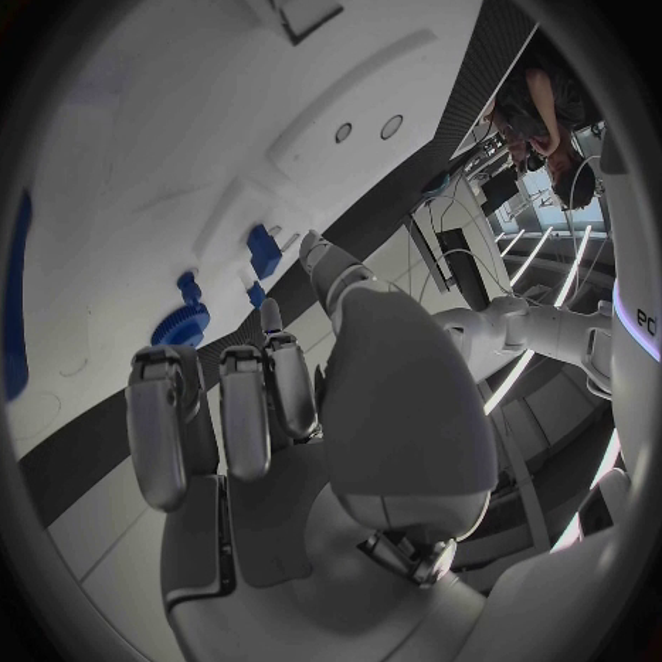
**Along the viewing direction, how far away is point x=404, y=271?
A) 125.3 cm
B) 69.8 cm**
A) 125.3 cm

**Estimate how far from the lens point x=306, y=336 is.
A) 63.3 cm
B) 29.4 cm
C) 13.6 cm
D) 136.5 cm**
D) 136.5 cm

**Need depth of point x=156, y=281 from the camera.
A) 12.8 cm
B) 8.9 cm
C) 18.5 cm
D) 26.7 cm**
B) 8.9 cm

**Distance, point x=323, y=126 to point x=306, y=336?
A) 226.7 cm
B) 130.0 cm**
B) 130.0 cm

